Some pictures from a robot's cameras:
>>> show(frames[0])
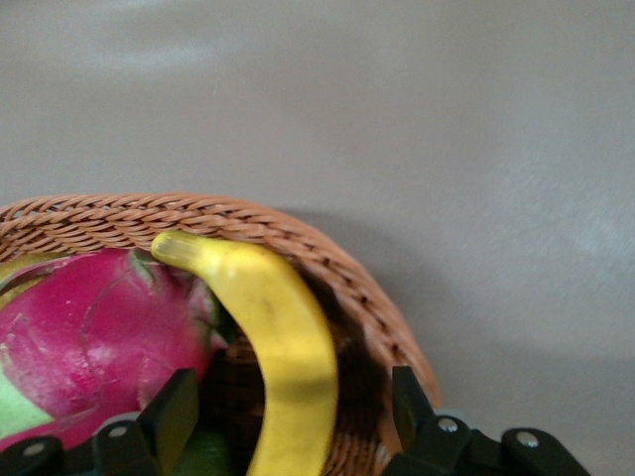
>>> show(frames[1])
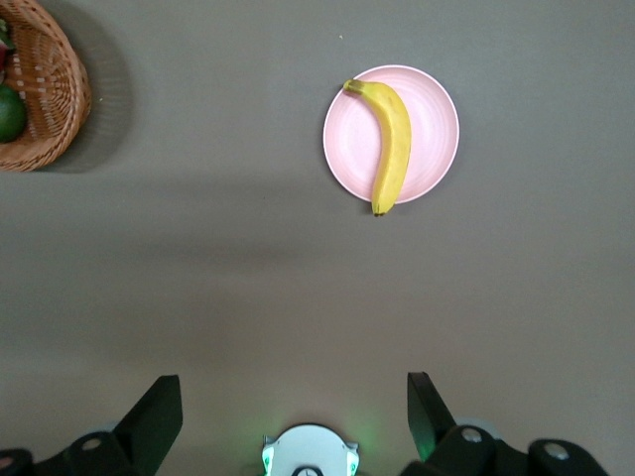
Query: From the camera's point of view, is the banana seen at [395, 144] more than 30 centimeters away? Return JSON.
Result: {"estimate": true}
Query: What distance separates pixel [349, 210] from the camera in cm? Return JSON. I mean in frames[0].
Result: {"estimate_cm": 24.6}
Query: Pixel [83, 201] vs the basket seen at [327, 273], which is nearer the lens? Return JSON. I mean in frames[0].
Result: {"estimate": "basket seen at [327, 273]"}
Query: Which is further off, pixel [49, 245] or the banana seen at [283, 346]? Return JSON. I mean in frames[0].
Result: {"estimate": "pixel [49, 245]"}
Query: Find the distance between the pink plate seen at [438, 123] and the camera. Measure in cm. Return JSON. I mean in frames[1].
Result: {"estimate_cm": 56.7}
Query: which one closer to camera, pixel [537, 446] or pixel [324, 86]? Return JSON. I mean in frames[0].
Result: {"estimate": "pixel [537, 446]"}
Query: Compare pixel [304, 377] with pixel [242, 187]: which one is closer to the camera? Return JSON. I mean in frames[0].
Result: {"estimate": "pixel [304, 377]"}
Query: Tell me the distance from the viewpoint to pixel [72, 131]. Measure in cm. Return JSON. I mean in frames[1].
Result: {"estimate_cm": 54.5}
